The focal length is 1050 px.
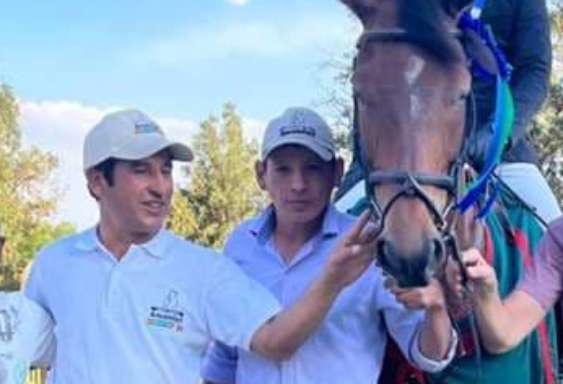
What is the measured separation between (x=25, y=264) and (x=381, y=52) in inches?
1349

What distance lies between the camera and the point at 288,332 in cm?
302

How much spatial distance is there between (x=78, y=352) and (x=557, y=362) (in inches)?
70.7

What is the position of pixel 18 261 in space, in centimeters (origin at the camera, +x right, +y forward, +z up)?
(-890, 3656, -237)

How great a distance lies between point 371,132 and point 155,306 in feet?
2.91

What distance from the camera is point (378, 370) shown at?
333 cm

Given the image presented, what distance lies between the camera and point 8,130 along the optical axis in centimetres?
3700

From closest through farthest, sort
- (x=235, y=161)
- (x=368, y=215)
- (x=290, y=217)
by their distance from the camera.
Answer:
(x=368, y=215) → (x=290, y=217) → (x=235, y=161)

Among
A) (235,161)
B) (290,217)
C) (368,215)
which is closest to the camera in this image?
(368,215)

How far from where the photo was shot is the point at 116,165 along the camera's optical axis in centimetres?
328

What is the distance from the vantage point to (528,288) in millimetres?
3437

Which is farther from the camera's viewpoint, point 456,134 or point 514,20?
point 514,20

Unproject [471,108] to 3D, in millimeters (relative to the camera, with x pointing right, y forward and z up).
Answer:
(556, 3062, 246)

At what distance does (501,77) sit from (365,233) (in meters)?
0.89

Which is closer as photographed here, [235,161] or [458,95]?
[458,95]

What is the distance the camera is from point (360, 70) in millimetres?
3041

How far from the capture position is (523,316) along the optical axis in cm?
337

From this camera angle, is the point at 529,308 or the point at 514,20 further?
the point at 514,20

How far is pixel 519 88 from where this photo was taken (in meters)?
4.00

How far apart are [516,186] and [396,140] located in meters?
1.49

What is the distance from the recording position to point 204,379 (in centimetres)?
371

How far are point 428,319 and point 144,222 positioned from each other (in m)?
0.93

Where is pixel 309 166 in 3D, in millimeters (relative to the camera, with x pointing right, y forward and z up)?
(89, 3247, 77)
